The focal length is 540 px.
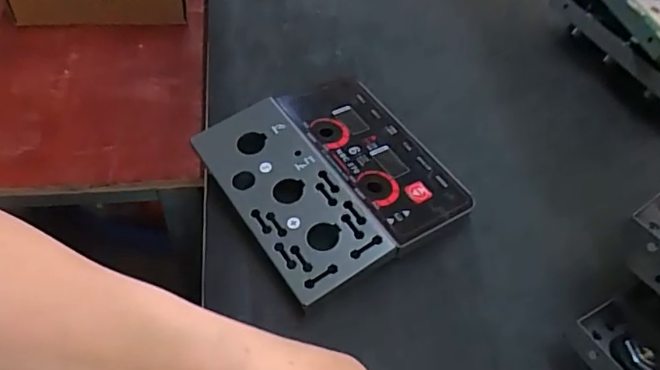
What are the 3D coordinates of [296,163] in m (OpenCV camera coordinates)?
(-0.023, -0.015, 0.379)

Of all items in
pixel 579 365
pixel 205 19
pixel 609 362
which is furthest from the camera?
pixel 205 19

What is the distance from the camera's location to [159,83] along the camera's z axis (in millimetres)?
527

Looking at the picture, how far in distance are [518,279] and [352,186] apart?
13.1cm

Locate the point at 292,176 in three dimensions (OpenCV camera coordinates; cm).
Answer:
(-2.6, -0.6, 37.5)

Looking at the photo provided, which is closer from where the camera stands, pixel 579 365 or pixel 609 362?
pixel 609 362

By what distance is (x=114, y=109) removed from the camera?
505 mm

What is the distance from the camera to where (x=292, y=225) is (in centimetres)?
35.2

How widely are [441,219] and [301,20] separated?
26.5cm

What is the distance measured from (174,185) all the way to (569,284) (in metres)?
0.315

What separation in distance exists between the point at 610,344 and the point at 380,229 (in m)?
0.152

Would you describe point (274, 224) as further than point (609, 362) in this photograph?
Yes

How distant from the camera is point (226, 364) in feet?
0.706

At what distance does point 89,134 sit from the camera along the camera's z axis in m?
0.474

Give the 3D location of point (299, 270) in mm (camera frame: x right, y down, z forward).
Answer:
(-19, 53, 334)

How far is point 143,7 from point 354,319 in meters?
0.406

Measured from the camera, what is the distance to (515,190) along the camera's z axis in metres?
0.424

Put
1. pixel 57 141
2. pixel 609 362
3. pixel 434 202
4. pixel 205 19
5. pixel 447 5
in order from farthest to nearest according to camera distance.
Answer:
pixel 447 5, pixel 205 19, pixel 57 141, pixel 434 202, pixel 609 362

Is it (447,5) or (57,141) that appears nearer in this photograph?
(57,141)

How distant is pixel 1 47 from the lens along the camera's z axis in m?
0.508

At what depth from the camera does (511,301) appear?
35.8 centimetres

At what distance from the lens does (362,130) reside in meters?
0.414

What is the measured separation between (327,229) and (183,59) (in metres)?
0.281
